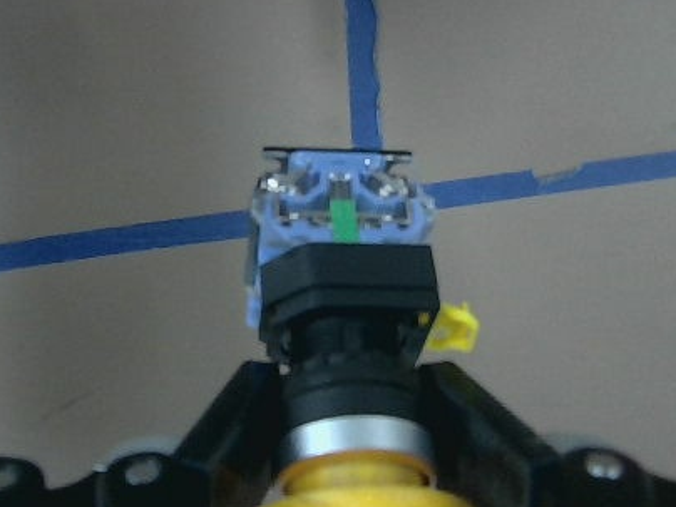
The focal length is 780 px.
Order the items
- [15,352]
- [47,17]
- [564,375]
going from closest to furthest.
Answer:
[47,17]
[15,352]
[564,375]

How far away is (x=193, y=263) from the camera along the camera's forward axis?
9.97 inches

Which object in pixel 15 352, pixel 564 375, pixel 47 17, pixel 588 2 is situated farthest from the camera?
pixel 564 375

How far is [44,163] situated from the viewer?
8.93 inches

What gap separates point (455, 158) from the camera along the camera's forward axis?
0.817 ft

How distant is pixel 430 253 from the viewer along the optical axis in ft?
0.49

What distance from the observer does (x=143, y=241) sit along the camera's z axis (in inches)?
9.68

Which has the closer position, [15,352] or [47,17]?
[47,17]

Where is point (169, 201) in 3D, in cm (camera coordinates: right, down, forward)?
(-5.2, -1.6, 24.0)

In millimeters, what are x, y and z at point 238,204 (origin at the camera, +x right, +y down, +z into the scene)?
(-31, -15, 245)

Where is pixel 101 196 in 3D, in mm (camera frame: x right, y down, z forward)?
(-72, -17, 236)

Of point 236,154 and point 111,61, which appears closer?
point 111,61

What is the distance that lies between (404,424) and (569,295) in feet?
0.56

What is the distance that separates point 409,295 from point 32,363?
0.17m

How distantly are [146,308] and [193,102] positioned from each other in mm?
75

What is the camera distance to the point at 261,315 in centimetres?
15.0

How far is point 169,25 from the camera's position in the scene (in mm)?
212

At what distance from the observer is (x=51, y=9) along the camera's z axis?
0.670ft

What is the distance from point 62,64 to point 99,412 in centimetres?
12.9

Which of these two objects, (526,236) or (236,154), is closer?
(236,154)

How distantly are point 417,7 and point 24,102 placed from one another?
0.12 m

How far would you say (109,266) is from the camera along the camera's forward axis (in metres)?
0.25

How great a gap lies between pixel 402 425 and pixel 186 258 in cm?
13.6
